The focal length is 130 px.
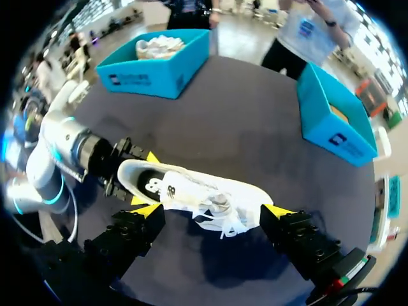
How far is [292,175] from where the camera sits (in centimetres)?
30.4

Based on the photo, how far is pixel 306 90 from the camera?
1.133 ft

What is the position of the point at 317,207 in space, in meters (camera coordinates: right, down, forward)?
(0.292, 0.142, 0.273)

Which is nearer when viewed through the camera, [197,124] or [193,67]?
[197,124]

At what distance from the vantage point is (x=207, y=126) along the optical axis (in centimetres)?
34.3

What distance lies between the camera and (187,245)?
24.1cm

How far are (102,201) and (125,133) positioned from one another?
21.1cm

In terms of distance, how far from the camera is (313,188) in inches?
11.50

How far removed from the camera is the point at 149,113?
355 mm

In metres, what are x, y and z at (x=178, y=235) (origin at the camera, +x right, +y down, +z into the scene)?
(-0.076, 0.171, 0.248)

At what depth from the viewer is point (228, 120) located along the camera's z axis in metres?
0.353

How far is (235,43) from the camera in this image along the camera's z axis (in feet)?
6.729

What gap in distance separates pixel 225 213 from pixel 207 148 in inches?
6.72

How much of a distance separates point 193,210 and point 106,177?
0.628 feet

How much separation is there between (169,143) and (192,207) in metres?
0.190

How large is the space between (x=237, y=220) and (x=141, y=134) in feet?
1.047

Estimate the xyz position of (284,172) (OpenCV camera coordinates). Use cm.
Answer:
(18.2, 4.2, 30.6)

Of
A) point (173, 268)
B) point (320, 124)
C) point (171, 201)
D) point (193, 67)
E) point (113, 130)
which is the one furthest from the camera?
point (193, 67)

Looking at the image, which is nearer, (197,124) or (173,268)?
(173,268)

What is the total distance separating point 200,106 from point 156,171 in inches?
8.75

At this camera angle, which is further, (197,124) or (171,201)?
(197,124)

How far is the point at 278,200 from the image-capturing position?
0.926 feet

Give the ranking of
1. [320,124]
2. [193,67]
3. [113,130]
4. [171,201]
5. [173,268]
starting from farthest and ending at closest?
[193,67]
[113,130]
[320,124]
[173,268]
[171,201]
